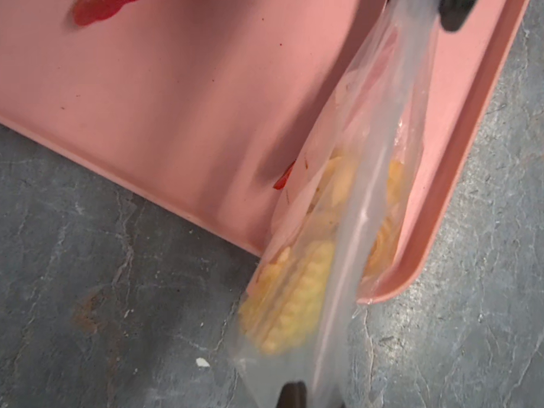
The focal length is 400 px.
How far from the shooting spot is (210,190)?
202 millimetres

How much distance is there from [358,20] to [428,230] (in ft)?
0.37

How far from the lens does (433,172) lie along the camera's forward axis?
0.683ft

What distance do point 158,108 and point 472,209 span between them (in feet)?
0.57

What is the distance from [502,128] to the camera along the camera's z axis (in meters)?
0.21

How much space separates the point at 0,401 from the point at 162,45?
17.3cm

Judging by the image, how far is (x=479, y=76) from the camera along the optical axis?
21.0 centimetres

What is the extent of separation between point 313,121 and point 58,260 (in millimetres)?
139

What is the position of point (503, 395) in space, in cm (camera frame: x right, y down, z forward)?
(12.5, 9.6, 20.7)

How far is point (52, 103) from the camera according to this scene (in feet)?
0.66

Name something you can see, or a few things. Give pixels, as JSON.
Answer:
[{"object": "resealable bag", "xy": [355, 206]}]

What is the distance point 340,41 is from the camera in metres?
0.21

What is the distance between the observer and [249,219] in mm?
202

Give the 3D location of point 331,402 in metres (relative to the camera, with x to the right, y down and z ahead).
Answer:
(0.013, 0.038, 0.083)

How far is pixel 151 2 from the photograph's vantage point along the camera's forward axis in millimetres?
206
